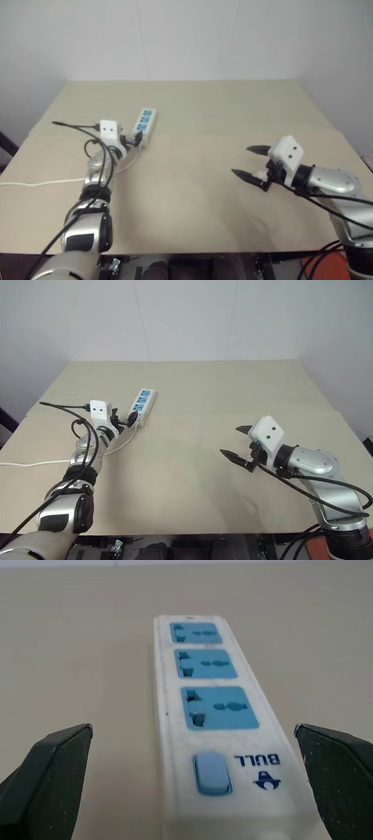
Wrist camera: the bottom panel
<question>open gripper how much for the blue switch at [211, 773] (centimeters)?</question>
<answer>Maybe 1.2 cm.</answer>
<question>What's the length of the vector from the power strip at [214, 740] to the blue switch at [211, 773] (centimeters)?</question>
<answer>~2.0 cm</answer>
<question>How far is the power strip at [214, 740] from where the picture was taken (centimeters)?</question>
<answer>Its depth is about 12.9 cm.</answer>
